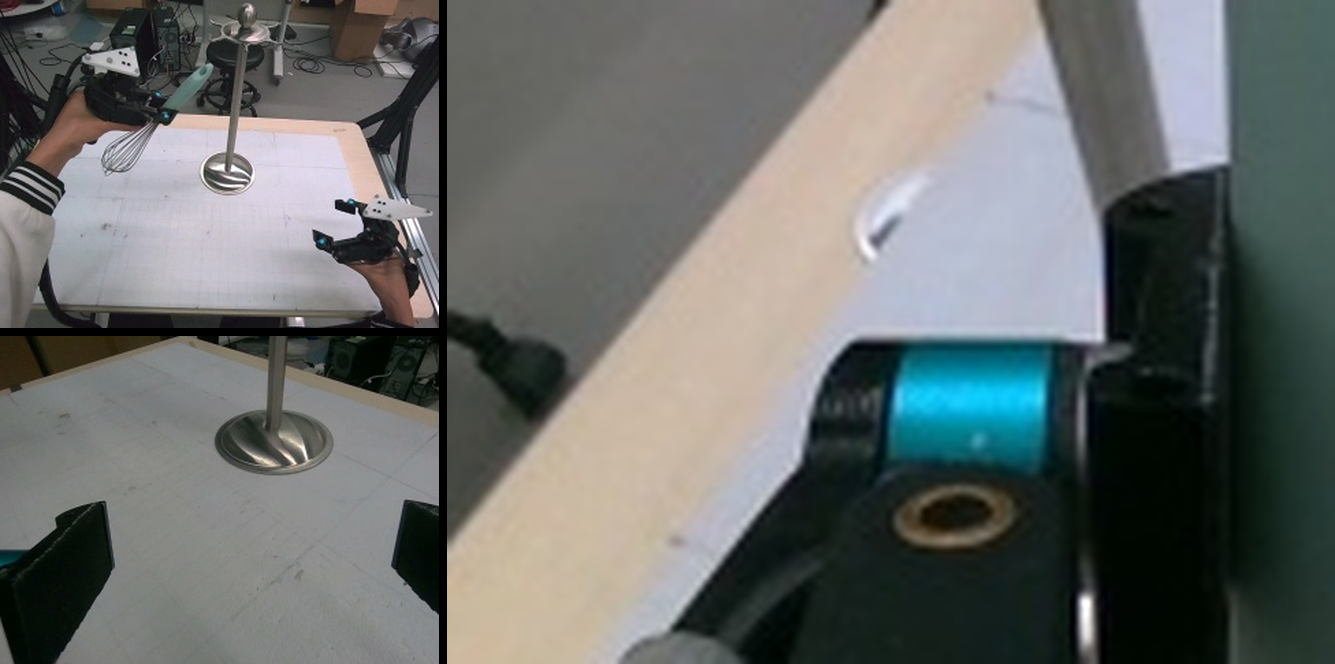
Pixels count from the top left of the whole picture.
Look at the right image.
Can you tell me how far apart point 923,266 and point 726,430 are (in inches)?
3.35

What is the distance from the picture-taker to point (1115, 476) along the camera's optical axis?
7.3 centimetres

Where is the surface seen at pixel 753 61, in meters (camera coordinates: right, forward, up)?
(-0.141, 1.603, 0.292)

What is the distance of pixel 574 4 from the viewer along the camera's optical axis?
1.752 meters

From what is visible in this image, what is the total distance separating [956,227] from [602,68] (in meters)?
1.219

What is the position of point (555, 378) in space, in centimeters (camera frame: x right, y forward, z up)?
(-28.9, 140.6, -3.8)

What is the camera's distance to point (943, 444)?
0.080 metres

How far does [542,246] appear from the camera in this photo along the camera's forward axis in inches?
59.85

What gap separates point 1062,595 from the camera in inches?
2.55

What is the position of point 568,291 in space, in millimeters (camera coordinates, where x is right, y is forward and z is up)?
(-293, 1472, 41)

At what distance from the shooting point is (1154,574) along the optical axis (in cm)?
7.5

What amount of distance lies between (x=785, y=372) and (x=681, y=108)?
3.698 ft

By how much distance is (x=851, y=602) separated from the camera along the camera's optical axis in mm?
66

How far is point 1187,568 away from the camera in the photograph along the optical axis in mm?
74

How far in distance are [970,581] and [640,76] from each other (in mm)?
1619

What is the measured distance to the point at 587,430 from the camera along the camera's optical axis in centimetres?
52.3
